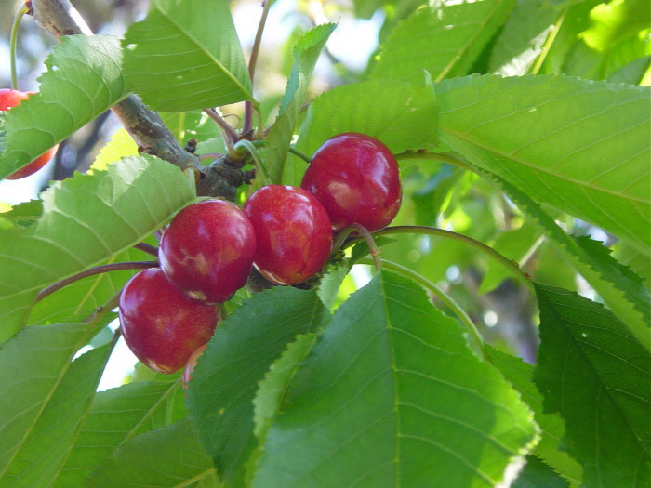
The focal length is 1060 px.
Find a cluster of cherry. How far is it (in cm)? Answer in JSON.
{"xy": [247, 242], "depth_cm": 22.7}
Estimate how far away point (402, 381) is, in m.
0.196
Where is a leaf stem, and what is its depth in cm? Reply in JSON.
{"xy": [462, 240], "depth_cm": 25.3}
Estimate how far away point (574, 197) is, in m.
0.243
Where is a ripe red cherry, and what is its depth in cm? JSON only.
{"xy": [163, 322], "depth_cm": 24.1}
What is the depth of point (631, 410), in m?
0.230
